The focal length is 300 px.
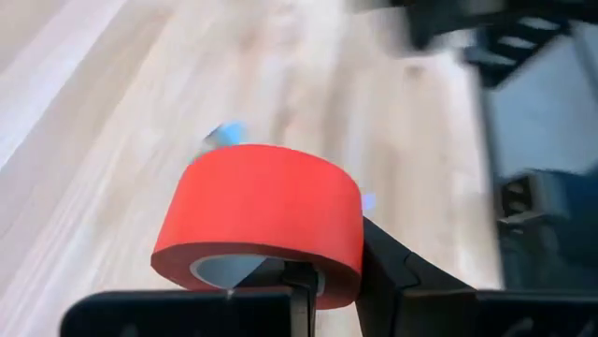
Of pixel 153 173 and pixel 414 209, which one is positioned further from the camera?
pixel 414 209

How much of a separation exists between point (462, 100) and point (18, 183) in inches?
17.31

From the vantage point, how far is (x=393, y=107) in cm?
33.6

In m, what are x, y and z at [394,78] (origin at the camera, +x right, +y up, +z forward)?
(0.111, 0.111, 0.358)

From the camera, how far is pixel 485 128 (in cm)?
35.2

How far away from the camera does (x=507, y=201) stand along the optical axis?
28.2 centimetres

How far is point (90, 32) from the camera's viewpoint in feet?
0.959

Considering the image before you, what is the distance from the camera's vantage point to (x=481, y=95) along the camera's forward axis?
37.8 centimetres

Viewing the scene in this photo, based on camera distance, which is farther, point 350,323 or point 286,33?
point 286,33

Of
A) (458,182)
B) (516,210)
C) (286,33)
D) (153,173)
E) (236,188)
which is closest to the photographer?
(236,188)

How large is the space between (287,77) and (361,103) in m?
0.084

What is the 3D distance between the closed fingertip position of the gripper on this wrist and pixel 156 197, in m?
0.177

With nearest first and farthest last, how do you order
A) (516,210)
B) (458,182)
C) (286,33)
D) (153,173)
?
(153,173) < (516,210) < (458,182) < (286,33)

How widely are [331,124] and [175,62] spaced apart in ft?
0.548

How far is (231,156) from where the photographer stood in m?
0.072

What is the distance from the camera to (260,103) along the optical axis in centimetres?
29.9

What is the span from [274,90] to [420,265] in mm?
268

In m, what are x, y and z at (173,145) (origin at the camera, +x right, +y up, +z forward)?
(-0.110, 0.022, 0.259)

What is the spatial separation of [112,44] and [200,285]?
0.296 metres

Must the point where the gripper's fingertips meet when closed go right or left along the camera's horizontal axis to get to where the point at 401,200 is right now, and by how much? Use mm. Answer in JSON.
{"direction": "right", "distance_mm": 84}

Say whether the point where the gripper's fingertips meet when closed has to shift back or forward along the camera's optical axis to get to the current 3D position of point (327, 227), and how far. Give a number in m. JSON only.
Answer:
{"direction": "back", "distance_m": 0.041}

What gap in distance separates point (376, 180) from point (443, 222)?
74 millimetres

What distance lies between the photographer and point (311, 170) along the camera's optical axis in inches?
2.83

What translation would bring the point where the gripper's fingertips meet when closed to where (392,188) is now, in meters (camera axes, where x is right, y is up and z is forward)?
(0.077, 0.003, 0.178)

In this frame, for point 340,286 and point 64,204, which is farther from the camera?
point 64,204

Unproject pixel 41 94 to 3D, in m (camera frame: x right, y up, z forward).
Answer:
(-0.220, 0.066, 0.254)

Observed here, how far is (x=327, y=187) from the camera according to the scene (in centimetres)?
7.3
